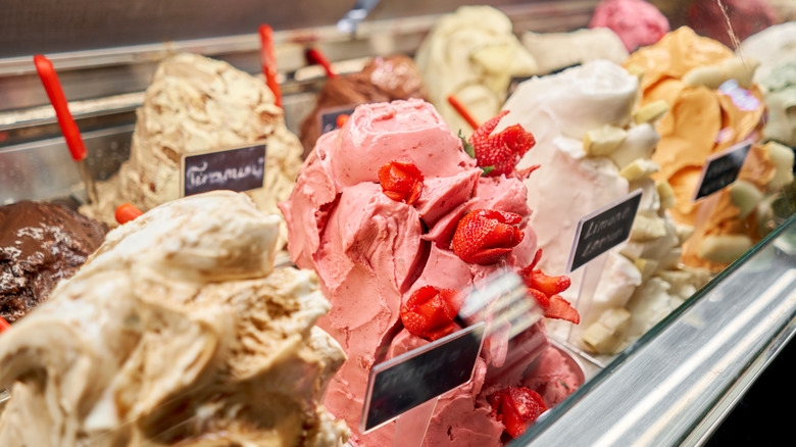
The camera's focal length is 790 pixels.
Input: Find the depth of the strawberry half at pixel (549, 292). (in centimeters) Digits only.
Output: 51
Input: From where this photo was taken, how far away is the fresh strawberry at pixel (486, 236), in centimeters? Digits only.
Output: 46
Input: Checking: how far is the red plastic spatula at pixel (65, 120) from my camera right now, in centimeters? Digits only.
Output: 65
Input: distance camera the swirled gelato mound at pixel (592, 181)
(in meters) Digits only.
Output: 0.62
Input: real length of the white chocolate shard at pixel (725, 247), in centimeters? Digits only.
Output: 5
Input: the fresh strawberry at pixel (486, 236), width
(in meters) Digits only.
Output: 0.03
